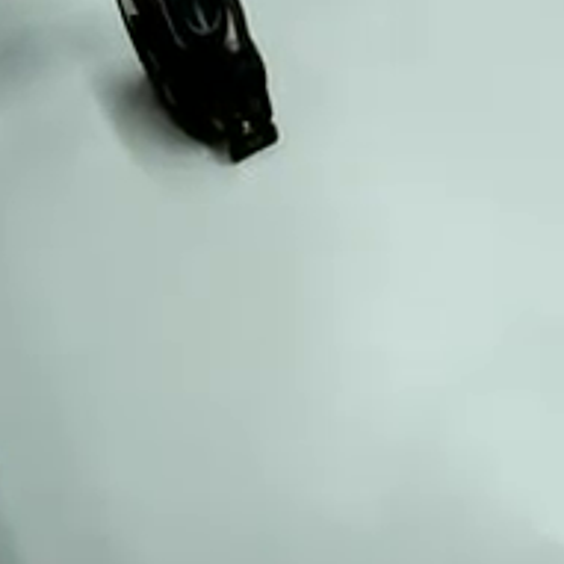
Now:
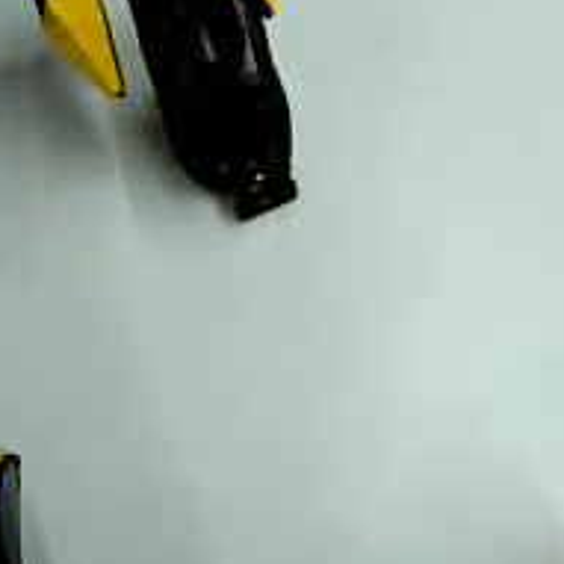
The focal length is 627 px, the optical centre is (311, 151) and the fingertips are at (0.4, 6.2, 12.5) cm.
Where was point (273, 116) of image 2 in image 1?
[252, 76]
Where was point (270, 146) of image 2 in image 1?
[253, 99]
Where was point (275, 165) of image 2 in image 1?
[259, 114]
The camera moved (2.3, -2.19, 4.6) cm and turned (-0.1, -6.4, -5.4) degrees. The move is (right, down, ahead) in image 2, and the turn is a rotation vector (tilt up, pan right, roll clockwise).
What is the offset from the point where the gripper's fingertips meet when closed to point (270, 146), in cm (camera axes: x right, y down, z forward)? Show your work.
Same point in image 1: (253, 99)
Lens distortion: small
With the camera's turn undone = (253, 99) rotated by (0.1, 6.4, 5.4) degrees = (328, 96)
Disparity in x = 328 - 270 = 58 px
Pixels from centre = 328 - 311 = 17 px
Depth = (focal length * move right - pixels from centre * move ahead) / disparity = (627 * 2.3 - 17 * 4.6) / 58 = (1442.1 - 78.2) / 58 = 1363.9 / 58 = 23.5 cm
Right of the camera = (x - centre x) * depth / focal length = (270 - 311) * 23.5 / 627 = -1.5 cm
Down from the camera = (y - centre y) * depth / focal length = (146 - 151) * 23.5 / 627 = -0.2 cm
Offset = (right, down, depth) - fingertips = (-1.5, -0.2, 23.5) - (0.4, 6.2, 12.5) = (-1.9, -6.4, 11.0) cm
Would the fingertips close on that exact spot? no
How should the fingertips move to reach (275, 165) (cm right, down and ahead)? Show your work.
Same point in image 1: (259, 114)
Lens distortion: small
With the camera's turn undone = (259, 114) rotated by (0.1, 6.4, 5.4) degrees = (333, 112)
Disparity in x = 333 - 275 = 58 px
Pixels from centre = 333 - 311 = 22 px
Depth = (focal length * move right - pixels from centre * move ahead) / disparity = (627 * 2.3 - 22 * 4.6) / 58 = (1442.1 - 101.2) / 58 = 1340.9 / 58 = 23.1 cm
Right of the camera = (x - centre x) * depth / focal length = (275 - 311) * 23.1 / 627 = -1.3 cm
Down from the camera = (y - centre y) * depth / focal length = (165 - 151) * 23.1 / 627 = 0.5 cm
Offset = (right, down, depth) - fingertips = (-1.3, 0.5, 23.1) - (0.4, 6.2, 12.5) = (-1.7, -5.7, 10.6) cm
Would the fingertips close on that exact spot? no
